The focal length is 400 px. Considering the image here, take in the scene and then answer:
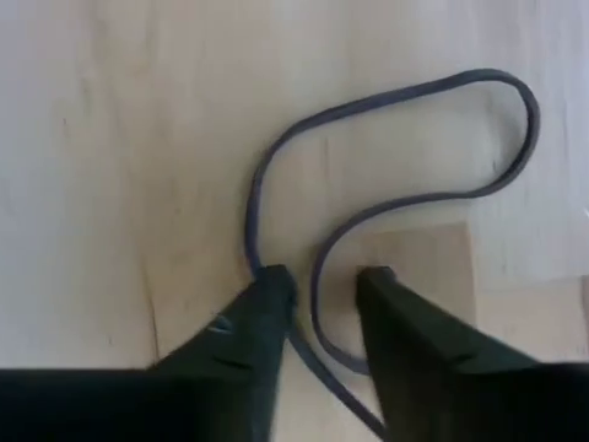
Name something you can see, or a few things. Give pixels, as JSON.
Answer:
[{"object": "dark rubber band", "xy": [400, 95]}]

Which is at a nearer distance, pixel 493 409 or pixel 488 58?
pixel 493 409

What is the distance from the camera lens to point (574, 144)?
84 millimetres

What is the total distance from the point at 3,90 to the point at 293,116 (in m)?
0.05

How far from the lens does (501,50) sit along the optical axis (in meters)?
0.08

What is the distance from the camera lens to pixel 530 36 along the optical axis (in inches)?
3.12

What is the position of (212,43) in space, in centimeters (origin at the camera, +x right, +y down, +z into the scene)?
(-1.5, -3.4, 7.5)

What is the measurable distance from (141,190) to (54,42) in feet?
0.10

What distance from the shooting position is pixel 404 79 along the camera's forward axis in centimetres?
7.8

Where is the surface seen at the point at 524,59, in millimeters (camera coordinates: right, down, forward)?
(46, -32, 80)

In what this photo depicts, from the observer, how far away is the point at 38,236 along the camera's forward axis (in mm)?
76

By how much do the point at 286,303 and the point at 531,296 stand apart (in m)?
0.06

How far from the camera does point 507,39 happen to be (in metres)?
0.08

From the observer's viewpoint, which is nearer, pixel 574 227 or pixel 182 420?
pixel 182 420

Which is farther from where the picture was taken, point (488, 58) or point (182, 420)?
point (488, 58)

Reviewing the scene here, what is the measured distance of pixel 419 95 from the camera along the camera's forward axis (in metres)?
0.08

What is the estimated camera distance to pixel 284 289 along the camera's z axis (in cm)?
8.8
